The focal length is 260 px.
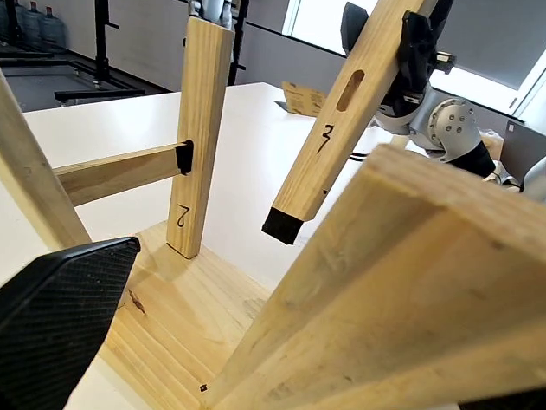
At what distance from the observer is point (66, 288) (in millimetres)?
59

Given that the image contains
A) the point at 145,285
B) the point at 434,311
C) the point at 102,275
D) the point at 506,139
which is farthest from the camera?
the point at 506,139

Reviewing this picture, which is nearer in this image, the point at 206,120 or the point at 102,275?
the point at 102,275

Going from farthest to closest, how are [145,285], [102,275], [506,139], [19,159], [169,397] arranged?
[506,139], [145,285], [169,397], [19,159], [102,275]

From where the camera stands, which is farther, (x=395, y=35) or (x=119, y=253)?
(x=395, y=35)

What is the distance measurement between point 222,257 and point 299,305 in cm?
28.4

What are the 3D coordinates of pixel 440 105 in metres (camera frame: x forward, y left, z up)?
(0.303, -0.186, 0.110)

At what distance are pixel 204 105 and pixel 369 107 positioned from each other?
0.128m

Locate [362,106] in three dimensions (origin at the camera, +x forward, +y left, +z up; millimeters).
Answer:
(199, -66, 72)

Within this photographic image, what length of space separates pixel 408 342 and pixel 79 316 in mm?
76

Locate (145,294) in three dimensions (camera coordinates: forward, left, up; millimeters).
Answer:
(238, 117, -83)

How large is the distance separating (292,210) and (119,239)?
15.3cm

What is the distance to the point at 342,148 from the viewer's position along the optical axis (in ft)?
0.673

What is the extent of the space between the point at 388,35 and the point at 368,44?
0.014 m

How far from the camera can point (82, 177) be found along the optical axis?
172mm

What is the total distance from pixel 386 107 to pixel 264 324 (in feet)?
0.831

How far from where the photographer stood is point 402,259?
0.043m

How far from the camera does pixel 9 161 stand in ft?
0.410

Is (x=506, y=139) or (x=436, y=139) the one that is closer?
(x=436, y=139)

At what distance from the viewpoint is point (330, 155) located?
0.207 meters

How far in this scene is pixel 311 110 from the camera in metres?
1.049

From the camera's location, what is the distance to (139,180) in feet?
0.678

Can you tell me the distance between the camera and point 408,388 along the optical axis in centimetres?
5.2
